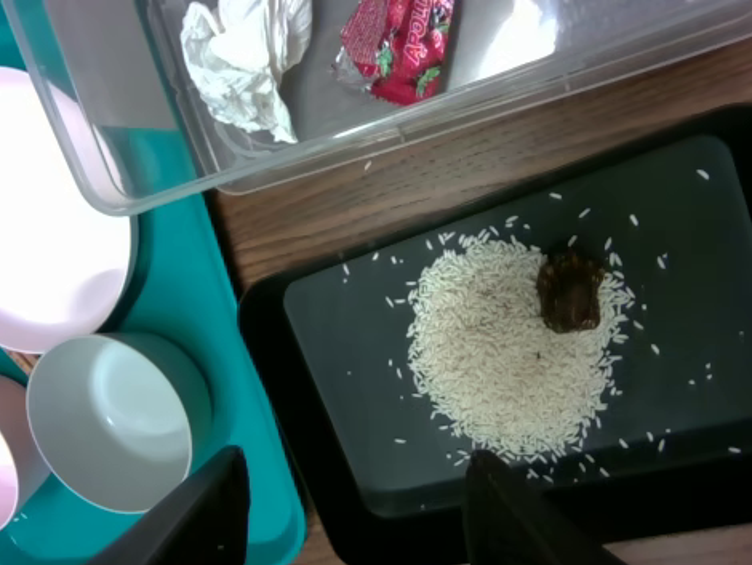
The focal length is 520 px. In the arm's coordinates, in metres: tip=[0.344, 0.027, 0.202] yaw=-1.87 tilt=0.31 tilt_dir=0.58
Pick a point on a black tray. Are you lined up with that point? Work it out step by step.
Black tray: pixel (744, 237)
Where the gripper would land: (445, 267)
Offset right in the image ≈ 0.143 m
Offset up in the image ≈ 0.023 m
Image right, in the arm's axes = (cos(yaw), sin(yaw)) = (cos(-1.87), sin(-1.87)) = (-0.295, -0.956)
Image up, in the arm's axes = (-sin(yaw), cos(yaw)) = (0.956, -0.295)
Move = offset right × image right + offset up × image up = 0.143 × (-0.295, -0.956) + 0.023 × (0.956, -0.295) = (-0.020, -0.143) m
Goal = tip + move = (0.344, 0.027) + (-0.020, -0.143) = (0.324, -0.116) m
Length of the move = √((-0.020)² + (-0.143)²) = 0.144 m
Lined up (within 0.02 m)? 0.144 ≥ 0.02, so no
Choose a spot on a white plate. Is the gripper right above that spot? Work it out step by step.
White plate: pixel (26, 256)
Where the gripper would land: (445, 267)
Offset right in the image ≈ -0.290 m
Offset up in the image ≈ -0.008 m, after correcting for the viewing angle (in raw pixels, the point is above the landing spot)
Image right, in the arm's axes = (cos(yaw), sin(yaw)) = (cos(-1.87), sin(-1.87)) = (-0.295, -0.956)
Image up, in the arm's axes = (-sin(yaw), cos(yaw)) = (0.956, -0.295)
Move = offset right × image right + offset up × image up = -0.290 × (-0.295, -0.956) + (-0.008) × (0.956, -0.295) = (0.078, 0.280) m
Goal = tip + move = (0.344, 0.027) + (0.078, 0.280) = (0.422, 0.307) m
Length of the move = √(0.078² + 0.280²) = 0.291 m
Lined up (within 0.02 m)? 0.291 ≥ 0.02, so no
